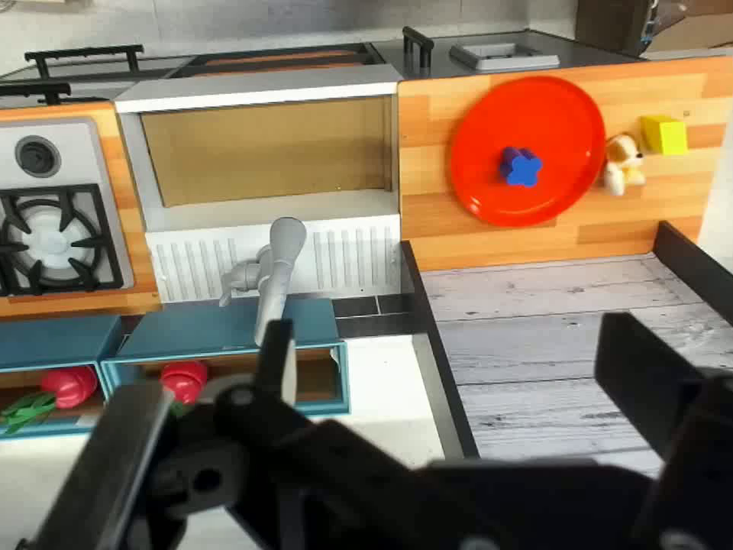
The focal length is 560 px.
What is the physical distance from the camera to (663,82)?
659 mm

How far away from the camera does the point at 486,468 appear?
0.319ft

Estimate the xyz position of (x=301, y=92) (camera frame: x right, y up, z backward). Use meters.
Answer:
(-0.080, 0.225, -0.691)

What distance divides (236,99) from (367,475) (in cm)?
67.5

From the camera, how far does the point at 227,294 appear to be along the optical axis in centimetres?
73.0

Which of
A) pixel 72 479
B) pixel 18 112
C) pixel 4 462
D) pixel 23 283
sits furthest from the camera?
pixel 4 462

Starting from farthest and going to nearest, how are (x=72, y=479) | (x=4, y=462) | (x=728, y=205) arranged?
(x=4, y=462)
(x=728, y=205)
(x=72, y=479)

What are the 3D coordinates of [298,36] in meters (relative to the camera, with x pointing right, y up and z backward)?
(-0.144, 0.506, -1.186)

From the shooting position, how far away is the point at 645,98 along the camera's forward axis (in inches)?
26.22

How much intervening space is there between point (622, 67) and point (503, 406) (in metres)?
0.410

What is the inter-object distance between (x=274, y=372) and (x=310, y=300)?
0.613 meters

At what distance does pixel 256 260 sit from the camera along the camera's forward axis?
73.7 cm

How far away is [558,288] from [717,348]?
0.185 meters

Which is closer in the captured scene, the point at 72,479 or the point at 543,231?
the point at 72,479

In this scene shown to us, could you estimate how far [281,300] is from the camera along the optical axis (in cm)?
58.7

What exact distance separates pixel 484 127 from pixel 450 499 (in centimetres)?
62.7

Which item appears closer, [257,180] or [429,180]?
[429,180]

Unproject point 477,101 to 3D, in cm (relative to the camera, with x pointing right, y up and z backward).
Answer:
(12.8, 20.1, -65.0)

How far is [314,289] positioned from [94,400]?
0.304 meters

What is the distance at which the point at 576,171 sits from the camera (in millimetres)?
693

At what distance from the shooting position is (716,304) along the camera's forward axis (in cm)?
67.1

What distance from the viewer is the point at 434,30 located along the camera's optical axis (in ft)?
3.915

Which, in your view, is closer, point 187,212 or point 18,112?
point 18,112
